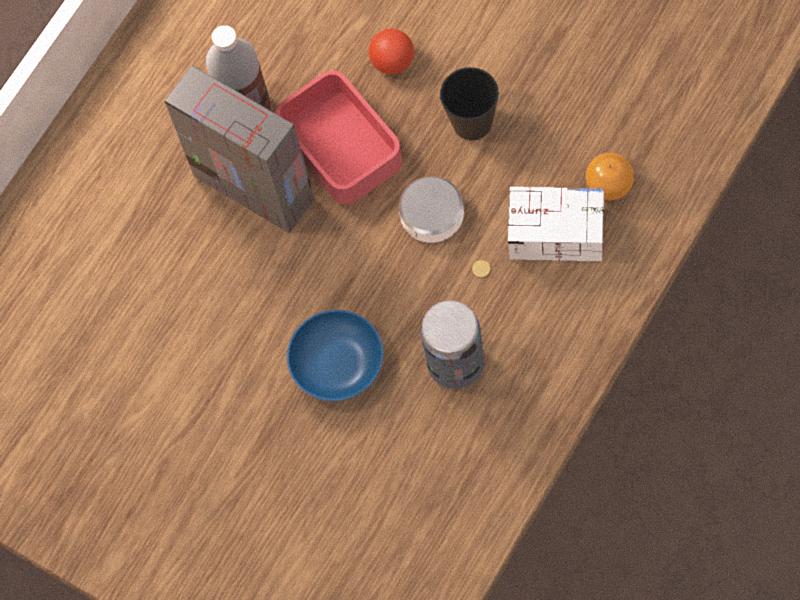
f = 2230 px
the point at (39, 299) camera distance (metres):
2.98
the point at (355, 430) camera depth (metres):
2.88
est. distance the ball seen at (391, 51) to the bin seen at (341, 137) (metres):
0.14
